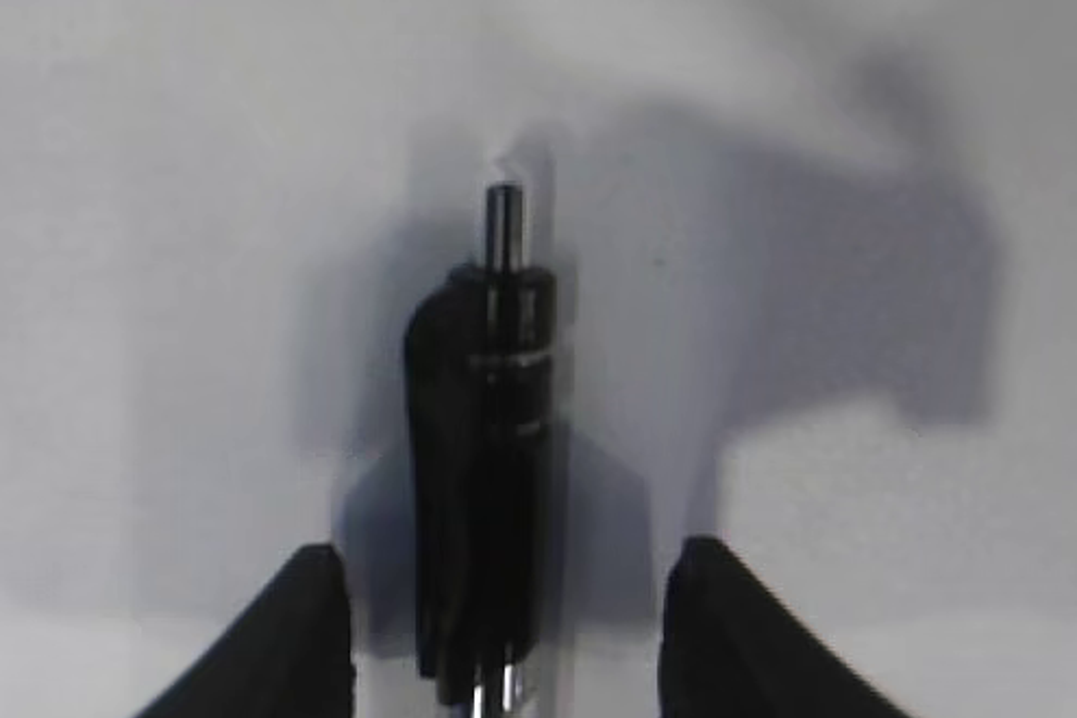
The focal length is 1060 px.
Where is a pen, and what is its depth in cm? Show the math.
Pixel: (477, 344)
Opposite edges: (418, 547), (545, 547)
Apparent span = 545 - 418 = 127 px
Physical span ≈ 1.4 cm
Distance = focal length * physical span / apparent span = 1060 * 1.4 / 127 = 11.7 cm
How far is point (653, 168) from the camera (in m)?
0.113
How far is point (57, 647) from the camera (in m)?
0.128
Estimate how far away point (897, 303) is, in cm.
11.6
